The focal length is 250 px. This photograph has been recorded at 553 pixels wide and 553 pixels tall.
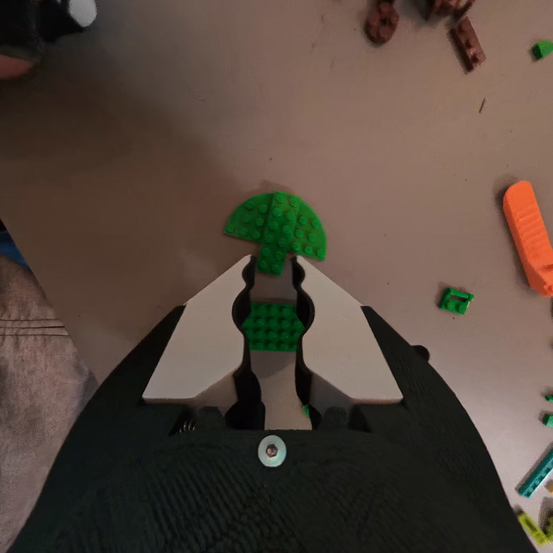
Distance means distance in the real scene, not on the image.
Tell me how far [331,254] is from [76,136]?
16.4 centimetres

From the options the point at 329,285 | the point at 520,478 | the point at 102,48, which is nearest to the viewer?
the point at 329,285

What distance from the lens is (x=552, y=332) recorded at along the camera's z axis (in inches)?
6.62

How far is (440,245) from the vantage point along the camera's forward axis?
0.514 ft

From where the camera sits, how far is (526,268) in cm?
15.7

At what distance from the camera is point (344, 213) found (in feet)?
0.50

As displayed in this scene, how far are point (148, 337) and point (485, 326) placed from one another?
7.97 inches

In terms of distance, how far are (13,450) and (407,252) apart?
33.9cm

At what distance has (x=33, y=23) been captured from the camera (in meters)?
0.08

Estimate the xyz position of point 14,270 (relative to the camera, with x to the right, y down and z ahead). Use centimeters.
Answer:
(-24.7, -0.6, 23.0)

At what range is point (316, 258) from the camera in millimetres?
155

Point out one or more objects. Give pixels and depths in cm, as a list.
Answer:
- green rectangular plate (273, 328): 16.2 cm
- grey table (378, 151): 14.6 cm
- green half-round assembly (308, 237): 15.1 cm

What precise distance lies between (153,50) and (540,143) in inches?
8.90

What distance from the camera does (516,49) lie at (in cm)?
13.8

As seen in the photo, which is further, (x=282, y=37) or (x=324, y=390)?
(x=282, y=37)

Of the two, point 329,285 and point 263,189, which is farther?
point 263,189

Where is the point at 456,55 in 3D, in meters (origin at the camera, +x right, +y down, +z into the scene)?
(0.099, -0.122, 0.138)

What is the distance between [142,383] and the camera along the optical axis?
0.07 meters
